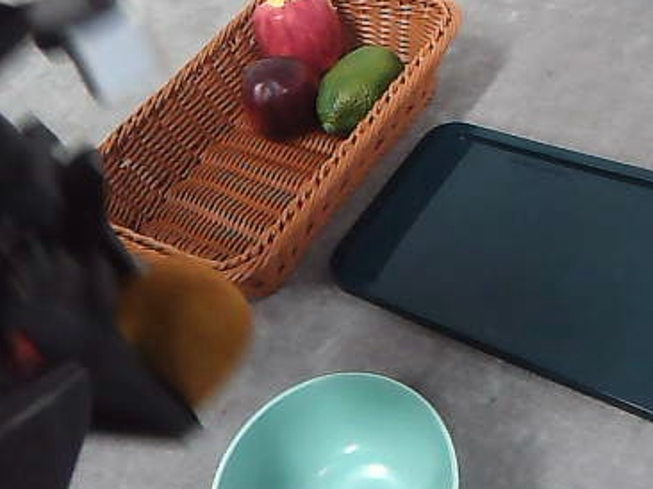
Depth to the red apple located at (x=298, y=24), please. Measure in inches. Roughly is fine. Approximately 25 in.
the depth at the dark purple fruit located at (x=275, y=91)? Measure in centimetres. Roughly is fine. Its depth is about 59 cm.
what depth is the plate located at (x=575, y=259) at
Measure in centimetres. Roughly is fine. I'd say 50 cm.
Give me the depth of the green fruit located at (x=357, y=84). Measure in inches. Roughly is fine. It's roughly 23 in from the lens.
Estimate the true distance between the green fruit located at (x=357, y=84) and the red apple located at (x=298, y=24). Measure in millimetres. It comes to 83 mm.
